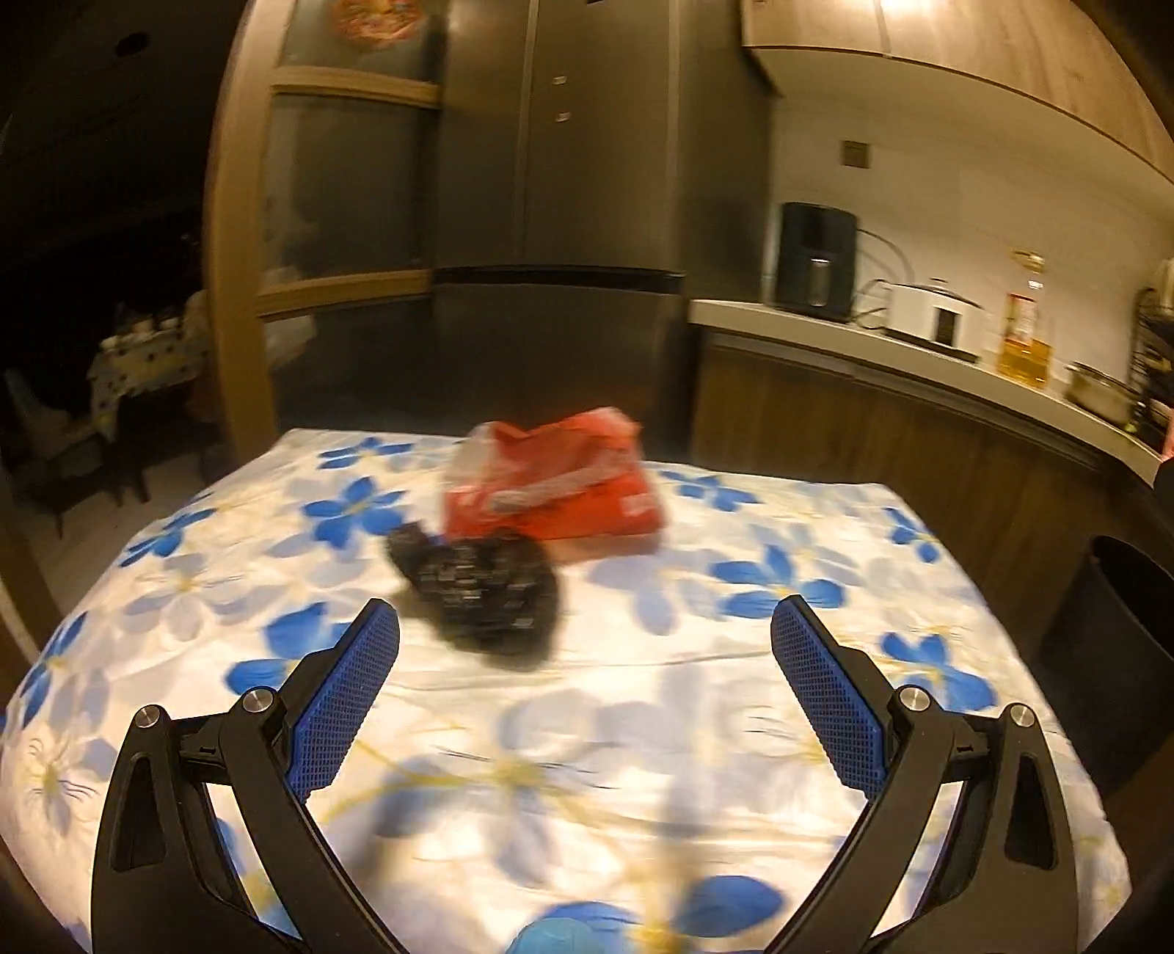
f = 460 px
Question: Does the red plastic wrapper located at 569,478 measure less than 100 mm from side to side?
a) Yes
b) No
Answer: a

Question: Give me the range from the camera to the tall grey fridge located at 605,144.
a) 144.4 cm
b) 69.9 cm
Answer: b

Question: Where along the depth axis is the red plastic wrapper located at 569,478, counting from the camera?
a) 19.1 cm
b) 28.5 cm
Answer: b

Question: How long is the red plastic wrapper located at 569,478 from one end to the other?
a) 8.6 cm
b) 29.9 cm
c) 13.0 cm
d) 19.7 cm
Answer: c

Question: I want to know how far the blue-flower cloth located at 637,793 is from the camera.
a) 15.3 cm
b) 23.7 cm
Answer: a

